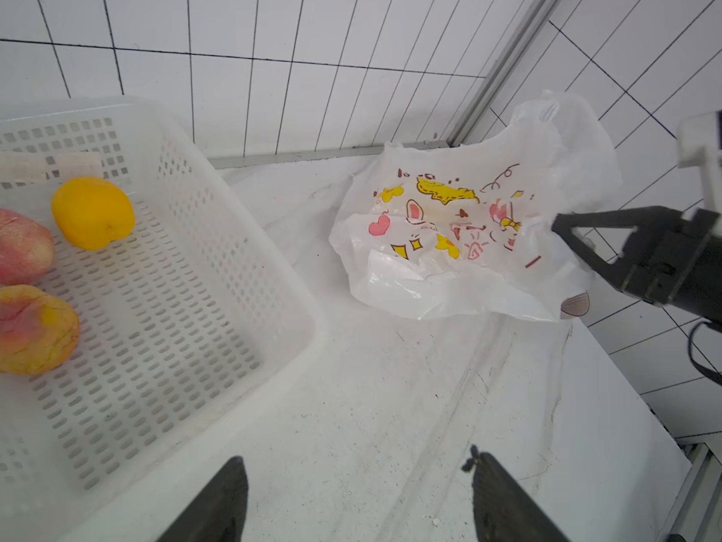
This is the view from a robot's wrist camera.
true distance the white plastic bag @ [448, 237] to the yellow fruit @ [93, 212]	16 inches
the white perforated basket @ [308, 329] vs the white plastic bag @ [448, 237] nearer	the white perforated basket
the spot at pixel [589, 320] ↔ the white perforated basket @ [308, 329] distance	25 inches
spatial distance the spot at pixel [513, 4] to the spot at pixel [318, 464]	29 inches
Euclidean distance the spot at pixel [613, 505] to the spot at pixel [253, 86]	29 inches
